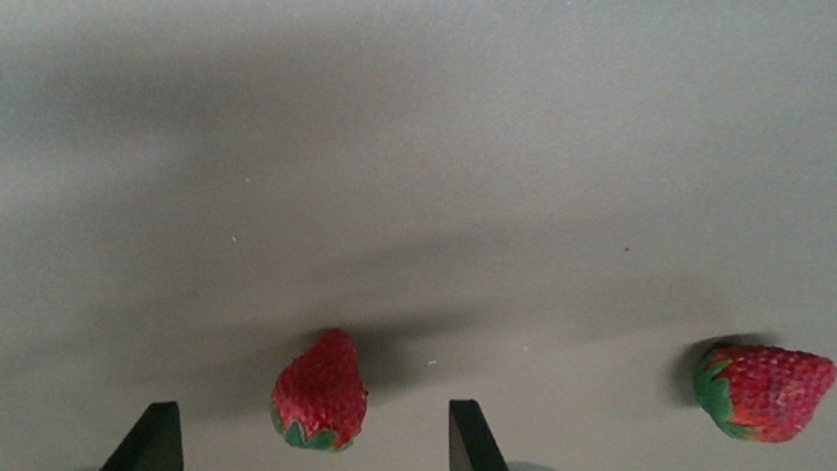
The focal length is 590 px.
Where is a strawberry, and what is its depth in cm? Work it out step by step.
Position in the image: (317, 395)
Endpoints: (320, 339), (320, 448)
Apparent size = 448 - 339 = 109 px
True size ≈ 3.3 cm
Distance from the camera = focal length * true size / apparent size = 590 * 3.3 / 109 = 17.9 cm
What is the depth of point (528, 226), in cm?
18.3
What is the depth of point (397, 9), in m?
0.16
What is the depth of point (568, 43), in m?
0.16
